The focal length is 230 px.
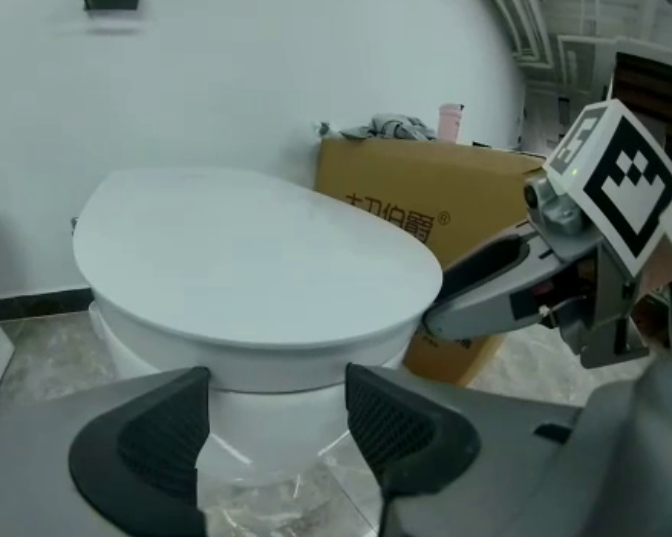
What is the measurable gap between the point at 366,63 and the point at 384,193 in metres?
0.723

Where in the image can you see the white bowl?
(250, 413)

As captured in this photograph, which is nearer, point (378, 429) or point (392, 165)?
point (378, 429)

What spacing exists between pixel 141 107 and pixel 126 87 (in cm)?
8.1

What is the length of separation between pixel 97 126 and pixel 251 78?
532mm

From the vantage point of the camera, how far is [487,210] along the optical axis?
50.6cm

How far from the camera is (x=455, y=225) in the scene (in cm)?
57.2

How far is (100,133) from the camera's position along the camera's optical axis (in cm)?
38.5

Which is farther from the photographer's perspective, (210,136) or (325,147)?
(325,147)

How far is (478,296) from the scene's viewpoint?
0.141 meters

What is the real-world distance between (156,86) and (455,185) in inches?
35.06

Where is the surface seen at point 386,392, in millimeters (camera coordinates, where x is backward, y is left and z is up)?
(-73, -18, -41)

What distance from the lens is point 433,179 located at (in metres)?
0.585

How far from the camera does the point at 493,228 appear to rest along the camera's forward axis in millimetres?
504

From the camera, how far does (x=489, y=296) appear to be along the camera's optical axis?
133 millimetres

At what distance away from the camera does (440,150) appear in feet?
1.823

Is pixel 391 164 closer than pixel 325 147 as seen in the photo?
Yes

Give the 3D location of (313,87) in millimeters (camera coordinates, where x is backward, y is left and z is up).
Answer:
(-768, 57, 713)
